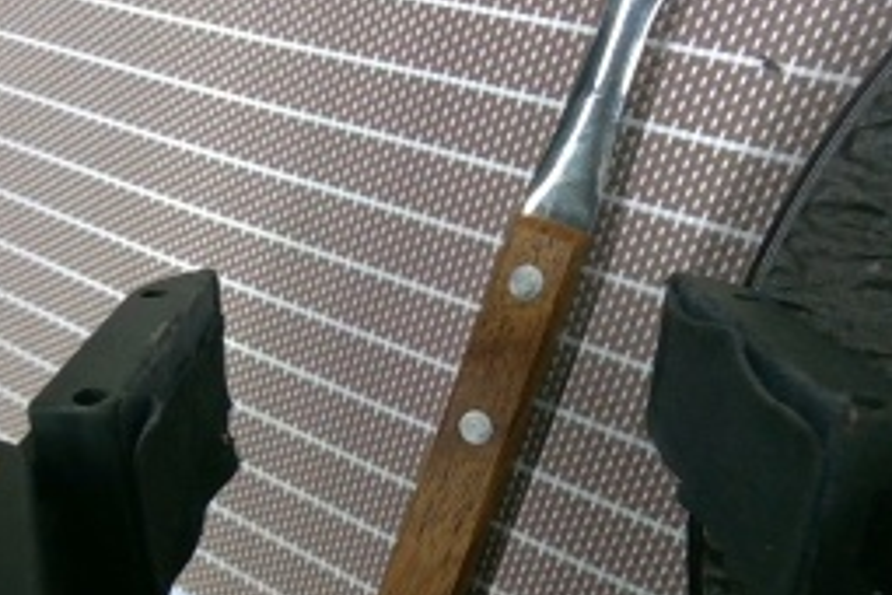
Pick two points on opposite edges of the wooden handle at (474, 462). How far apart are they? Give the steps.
Physical span ≈ 1.5 cm
Edge pixels: (432, 447), (508, 474)
Span in pixels = √((508 − 432)² + (474 − 447)²) = 81 px
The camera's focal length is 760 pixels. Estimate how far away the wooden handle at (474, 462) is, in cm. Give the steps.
Distance = focal length × physical span / span in pixels = 760 × 1.5 / 81 = 14.1 cm
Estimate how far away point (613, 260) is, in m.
0.132
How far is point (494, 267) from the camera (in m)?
0.132
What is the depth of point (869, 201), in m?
0.096
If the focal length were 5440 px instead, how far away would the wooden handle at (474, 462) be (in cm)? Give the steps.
Distance = focal length × physical span / span in pixels = 5440 × 1.5 / 81 = 100.7 cm
